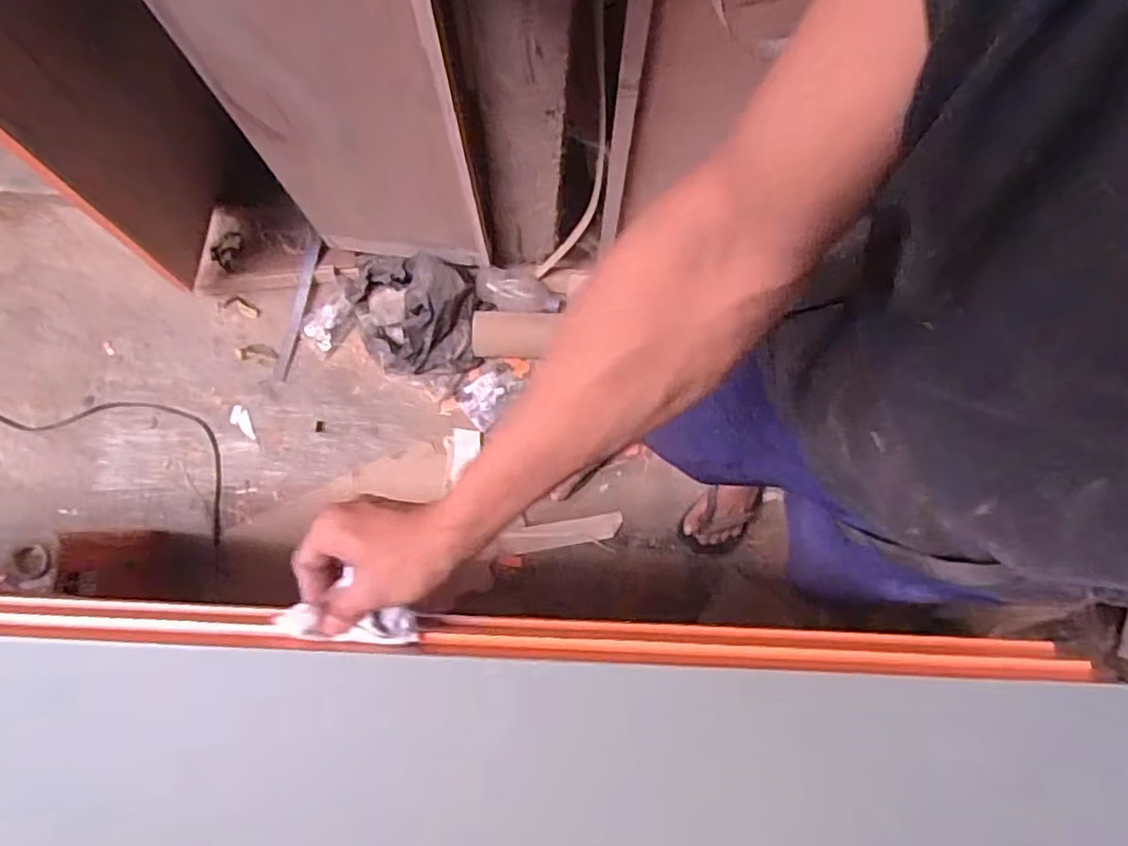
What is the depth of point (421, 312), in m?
1.277
